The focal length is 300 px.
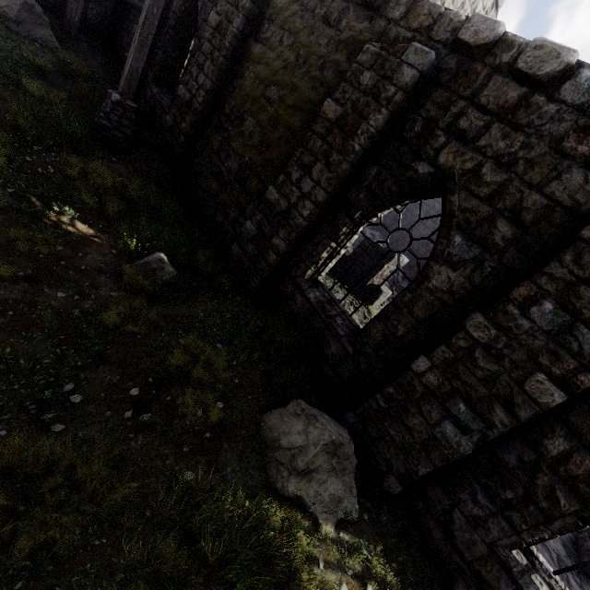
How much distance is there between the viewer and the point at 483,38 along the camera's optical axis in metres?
4.32

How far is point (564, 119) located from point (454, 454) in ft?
15.4

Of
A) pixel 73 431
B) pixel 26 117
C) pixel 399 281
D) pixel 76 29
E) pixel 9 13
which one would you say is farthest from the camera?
pixel 399 281

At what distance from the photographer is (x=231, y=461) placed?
3.84m

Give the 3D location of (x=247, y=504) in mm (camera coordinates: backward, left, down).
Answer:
(-3348, 539, 2380)

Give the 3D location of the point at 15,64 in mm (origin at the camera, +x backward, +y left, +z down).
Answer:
(-7770, 7369, -6058)

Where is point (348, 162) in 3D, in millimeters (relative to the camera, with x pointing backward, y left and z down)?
(-5398, -970, -2421)

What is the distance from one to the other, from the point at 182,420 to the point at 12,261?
146 inches

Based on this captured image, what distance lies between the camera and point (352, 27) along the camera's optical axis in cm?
575

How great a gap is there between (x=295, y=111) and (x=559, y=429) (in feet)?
23.9

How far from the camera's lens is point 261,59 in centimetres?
728

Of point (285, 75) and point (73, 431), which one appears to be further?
point (285, 75)

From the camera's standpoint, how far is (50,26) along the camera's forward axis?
10.2 metres

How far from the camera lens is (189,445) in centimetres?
373

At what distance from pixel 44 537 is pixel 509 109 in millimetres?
7075

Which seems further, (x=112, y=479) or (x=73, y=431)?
(x=73, y=431)

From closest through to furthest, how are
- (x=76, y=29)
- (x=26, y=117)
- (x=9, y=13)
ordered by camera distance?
(x=26, y=117) < (x=9, y=13) < (x=76, y=29)

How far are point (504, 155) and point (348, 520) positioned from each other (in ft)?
18.4

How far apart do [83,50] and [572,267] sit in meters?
15.9

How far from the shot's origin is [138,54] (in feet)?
23.8

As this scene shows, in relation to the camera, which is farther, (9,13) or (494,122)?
(9,13)

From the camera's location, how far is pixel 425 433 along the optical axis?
4441 mm

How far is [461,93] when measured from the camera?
457cm
